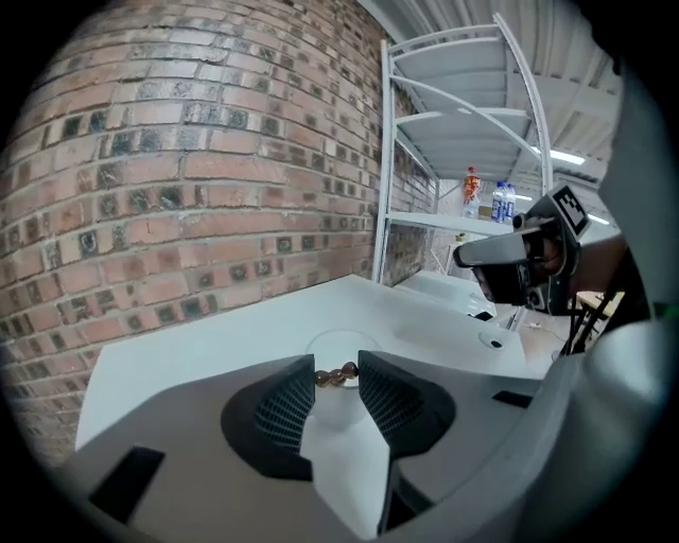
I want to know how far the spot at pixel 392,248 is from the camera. About 89.6 centimeters from the camera.
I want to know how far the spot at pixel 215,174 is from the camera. About 25.8 centimeters from the camera.
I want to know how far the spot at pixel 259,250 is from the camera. About 37.7 centimeters from the camera.
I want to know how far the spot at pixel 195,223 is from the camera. About 25.8 centimeters from the camera.
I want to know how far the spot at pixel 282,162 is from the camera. About 35.4 centimeters from the camera.
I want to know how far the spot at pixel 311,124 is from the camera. About 36.8 centimeters from the camera.
